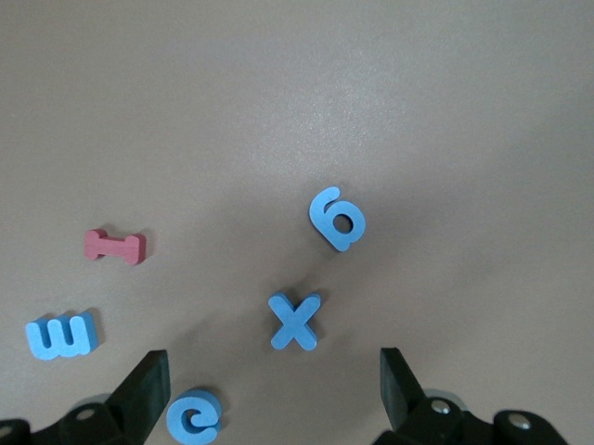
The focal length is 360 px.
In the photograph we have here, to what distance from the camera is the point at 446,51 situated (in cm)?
18.9

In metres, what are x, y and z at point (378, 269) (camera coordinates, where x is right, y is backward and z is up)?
(0.045, -0.203, -0.026)

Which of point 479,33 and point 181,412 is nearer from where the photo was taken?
point 479,33

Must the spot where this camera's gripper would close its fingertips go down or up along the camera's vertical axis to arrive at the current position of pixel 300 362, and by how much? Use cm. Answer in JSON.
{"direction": "down", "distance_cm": 2.2}

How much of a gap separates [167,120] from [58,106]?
0.06 metres

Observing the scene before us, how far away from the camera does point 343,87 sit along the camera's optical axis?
0.631 feet

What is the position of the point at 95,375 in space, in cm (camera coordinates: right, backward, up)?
(-12.4, -21.6, -9.2)

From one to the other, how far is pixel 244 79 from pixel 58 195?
125 millimetres

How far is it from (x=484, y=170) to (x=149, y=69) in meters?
0.19

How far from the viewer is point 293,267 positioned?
0.671ft

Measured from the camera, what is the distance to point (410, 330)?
0.21 meters

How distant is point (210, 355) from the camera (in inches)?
8.35

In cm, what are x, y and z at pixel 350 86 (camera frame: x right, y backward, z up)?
(2.8, -19.2, 7.4)

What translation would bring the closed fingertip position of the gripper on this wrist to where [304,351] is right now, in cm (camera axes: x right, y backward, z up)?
(1.4, -4.6, -1.5)

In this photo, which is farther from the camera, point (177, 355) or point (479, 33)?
point (177, 355)

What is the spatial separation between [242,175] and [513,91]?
15.2 cm

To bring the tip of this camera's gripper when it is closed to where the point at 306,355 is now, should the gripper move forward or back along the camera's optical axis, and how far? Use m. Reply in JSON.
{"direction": "forward", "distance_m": 0.047}

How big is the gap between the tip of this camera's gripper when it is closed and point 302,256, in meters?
0.06

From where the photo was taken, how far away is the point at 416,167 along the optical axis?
196 millimetres

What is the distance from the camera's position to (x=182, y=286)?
208 millimetres

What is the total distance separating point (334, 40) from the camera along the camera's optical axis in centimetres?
19.0

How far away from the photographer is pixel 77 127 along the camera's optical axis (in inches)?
7.83

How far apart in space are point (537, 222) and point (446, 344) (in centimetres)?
8.5

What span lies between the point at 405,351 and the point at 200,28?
0.701ft
